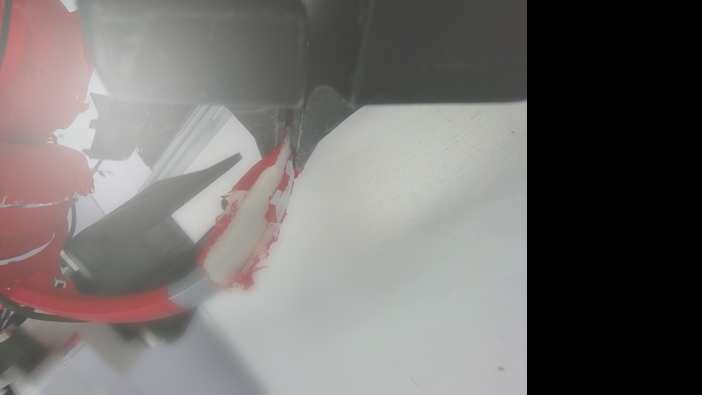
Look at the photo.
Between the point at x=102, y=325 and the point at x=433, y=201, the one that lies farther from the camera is the point at x=433, y=201.
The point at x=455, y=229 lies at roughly thirty-eight centimetres from the camera.
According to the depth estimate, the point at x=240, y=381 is sixty-six centimetres from the camera.
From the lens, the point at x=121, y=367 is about seventeen centimetres away.
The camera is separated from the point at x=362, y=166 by forty-one centimetres.
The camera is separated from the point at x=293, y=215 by forty-eight centimetres.
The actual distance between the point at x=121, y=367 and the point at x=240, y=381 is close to fifty-seven centimetres.
